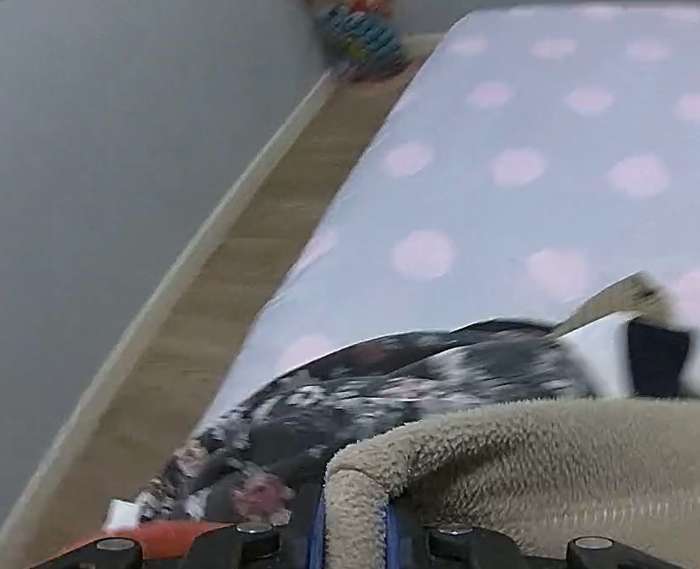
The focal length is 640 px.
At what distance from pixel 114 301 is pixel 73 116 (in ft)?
1.399

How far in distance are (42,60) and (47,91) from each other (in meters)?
0.066

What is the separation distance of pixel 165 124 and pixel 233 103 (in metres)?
0.246

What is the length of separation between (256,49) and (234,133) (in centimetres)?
25.2

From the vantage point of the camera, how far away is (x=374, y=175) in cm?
86.4

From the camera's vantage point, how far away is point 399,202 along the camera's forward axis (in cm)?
80.9

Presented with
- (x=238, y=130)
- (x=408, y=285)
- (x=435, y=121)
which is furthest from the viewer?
(x=238, y=130)

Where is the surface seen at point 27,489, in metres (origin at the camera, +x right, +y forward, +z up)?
(-0.693, 1.211, -0.424)

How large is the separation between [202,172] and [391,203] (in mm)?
894

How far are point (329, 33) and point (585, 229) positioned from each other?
147.4cm

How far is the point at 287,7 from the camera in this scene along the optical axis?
1754 millimetres

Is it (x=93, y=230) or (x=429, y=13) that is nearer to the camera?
(x=93, y=230)

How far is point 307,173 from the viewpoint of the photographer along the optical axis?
180.7cm

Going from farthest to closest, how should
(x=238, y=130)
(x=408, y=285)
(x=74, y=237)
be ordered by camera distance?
(x=238, y=130), (x=74, y=237), (x=408, y=285)

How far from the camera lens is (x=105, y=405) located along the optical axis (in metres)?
1.395

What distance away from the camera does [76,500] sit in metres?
1.245

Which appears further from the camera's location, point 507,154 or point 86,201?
point 86,201

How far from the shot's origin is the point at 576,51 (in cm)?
96.0

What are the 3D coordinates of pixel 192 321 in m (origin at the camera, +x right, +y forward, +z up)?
(-0.381, 1.530, -0.085)

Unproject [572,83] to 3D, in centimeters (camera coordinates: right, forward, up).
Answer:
(33.0, 90.0, 30.8)

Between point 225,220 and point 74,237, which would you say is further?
point 225,220

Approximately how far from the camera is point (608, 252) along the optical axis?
2.099 feet

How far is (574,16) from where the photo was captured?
105.2 centimetres
